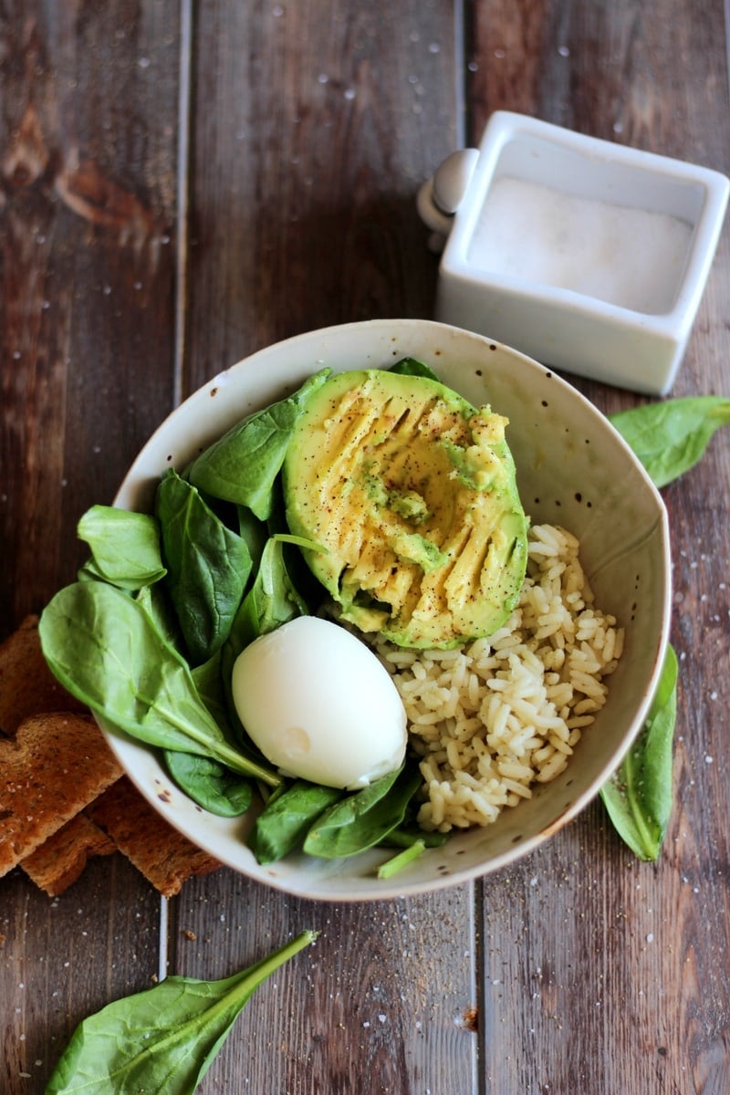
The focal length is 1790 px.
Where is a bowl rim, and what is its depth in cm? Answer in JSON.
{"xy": [400, 880], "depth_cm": 49.1}
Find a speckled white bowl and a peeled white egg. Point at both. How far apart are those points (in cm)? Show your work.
Speckled white bowl: pixel (548, 486), depth: about 54.1 cm
Peeled white egg: pixel (319, 704), depth: about 49.9 cm
Offset in the image plane: about 9.2 cm
Depth offset = 54.1 - 49.9 = 4.2 cm
Total distance = sqrt(offset in the image plane^2 + depth offset^2) = sqrt(9.2^2 + 4.2^2) = 10.1 cm
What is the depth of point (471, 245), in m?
0.577
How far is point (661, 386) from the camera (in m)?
0.589
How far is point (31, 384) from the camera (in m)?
0.603
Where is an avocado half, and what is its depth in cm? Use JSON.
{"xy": [407, 507], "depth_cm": 51.3}
